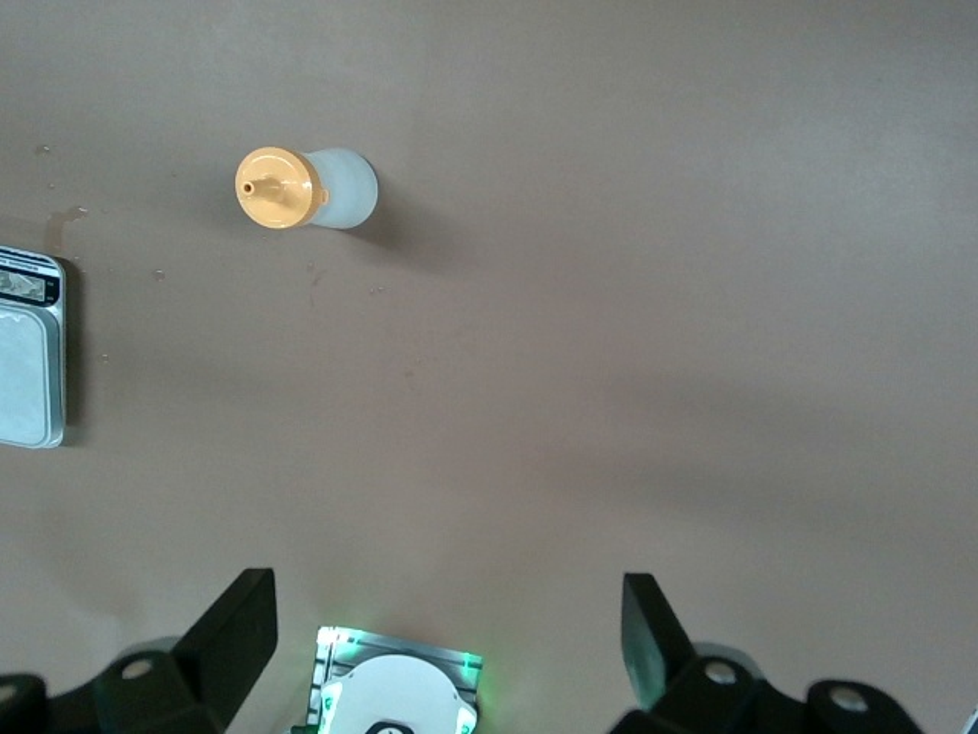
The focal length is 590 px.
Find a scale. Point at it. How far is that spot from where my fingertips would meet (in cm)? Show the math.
Where the fingertips would meet: at (453, 585), depth ≈ 16.4 cm
Scale: at (32, 279), depth ≈ 56.2 cm
Forward = object depth - fingertip depth = 56.2 - 16.4 = 39.8 cm
Right of the fingertips ≈ -43.1 cm
Down from the fingertips ≈ -14.7 cm
Straight-line distance = √(forward² + right² + down²) = √(39.8² + (-43.1)² + (-14.7)²) = 60.5 cm
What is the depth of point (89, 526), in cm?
66.5
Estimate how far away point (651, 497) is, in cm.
62.6
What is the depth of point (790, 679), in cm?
68.8
